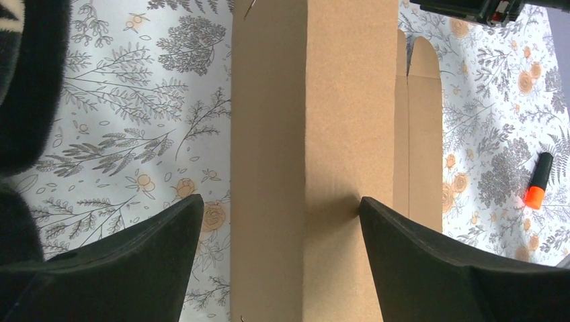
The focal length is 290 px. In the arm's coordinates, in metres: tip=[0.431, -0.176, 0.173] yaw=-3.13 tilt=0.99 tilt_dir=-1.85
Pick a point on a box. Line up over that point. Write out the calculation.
Box: at (313, 46)
Going straight down, the gripper lands at: (222, 190)
Gap right in the picture ≈ 0.008 m
Gap up in the picture ≈ 0.075 m
Picture right, in the arm's axes = (cos(yaw), sin(yaw)) = (cos(-3.13), sin(-3.13)) = (-1.000, -0.012)
Picture up, in the arm's axes = (-sin(yaw), cos(yaw)) = (0.012, -1.000)
Move = gap right × picture right + gap up × picture up = 0.008 × (-1.000, -0.012) + 0.075 × (0.012, -1.000) = (-0.007, -0.075) m
Target = tip + move = (0.431, -0.176) + (-0.007, -0.075) = (0.424, -0.251) m
Distance to move = √((-0.007)² + (-0.075)²) = 0.075 m
Lined up to begin with (within 0.02 m)? 0.075 ≥ 0.02, so no
